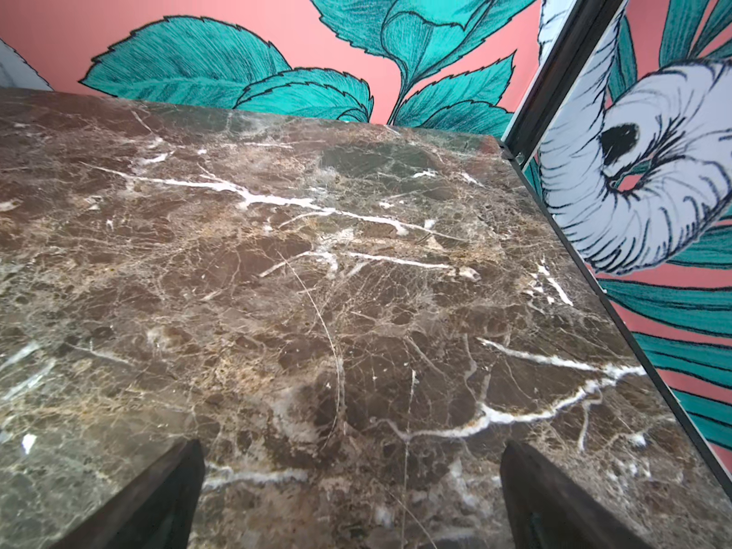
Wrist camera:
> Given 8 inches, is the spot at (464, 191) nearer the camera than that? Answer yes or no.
no
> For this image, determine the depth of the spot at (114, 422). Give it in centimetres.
14.3 centimetres
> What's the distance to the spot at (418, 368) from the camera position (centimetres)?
19.1 centimetres
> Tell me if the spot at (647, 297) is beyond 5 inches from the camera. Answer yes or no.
yes
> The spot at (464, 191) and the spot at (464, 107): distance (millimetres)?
167 millimetres
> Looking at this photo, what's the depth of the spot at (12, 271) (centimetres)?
18.1 centimetres
